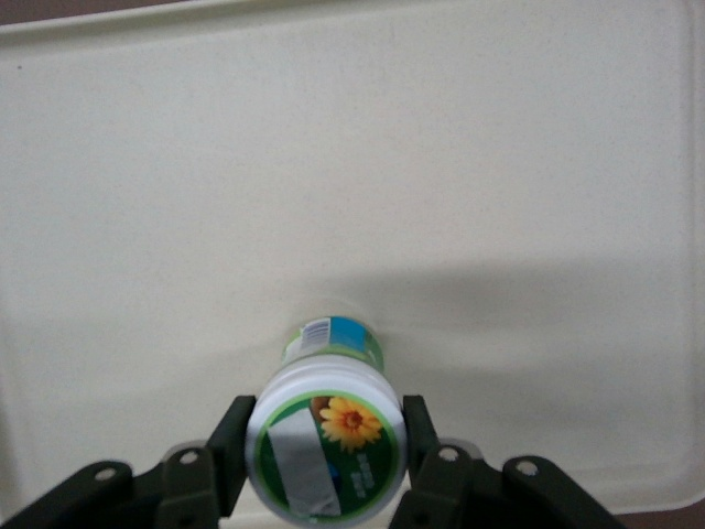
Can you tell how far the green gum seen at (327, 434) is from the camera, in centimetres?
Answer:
approx. 13.5 centimetres
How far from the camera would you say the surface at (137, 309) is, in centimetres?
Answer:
approx. 22.0 centimetres
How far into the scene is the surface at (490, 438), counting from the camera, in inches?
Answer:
approx. 8.8 inches
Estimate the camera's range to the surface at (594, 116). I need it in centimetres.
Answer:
approx. 20.2 centimetres
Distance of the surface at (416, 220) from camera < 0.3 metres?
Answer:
yes
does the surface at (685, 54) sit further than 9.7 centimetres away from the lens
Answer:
yes
